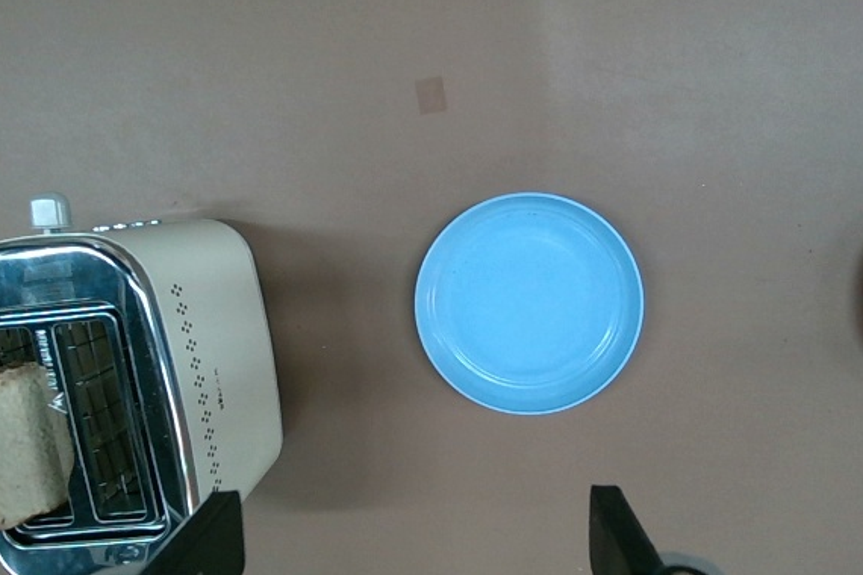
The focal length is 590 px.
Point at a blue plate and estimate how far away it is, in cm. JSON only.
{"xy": [529, 286], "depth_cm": 52.5}
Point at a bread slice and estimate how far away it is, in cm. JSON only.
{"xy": [20, 445], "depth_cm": 37.9}
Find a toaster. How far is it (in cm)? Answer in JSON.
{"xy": [141, 318], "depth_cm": 36.9}
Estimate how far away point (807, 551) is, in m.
0.558
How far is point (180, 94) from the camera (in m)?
0.524
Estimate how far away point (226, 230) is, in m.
0.511
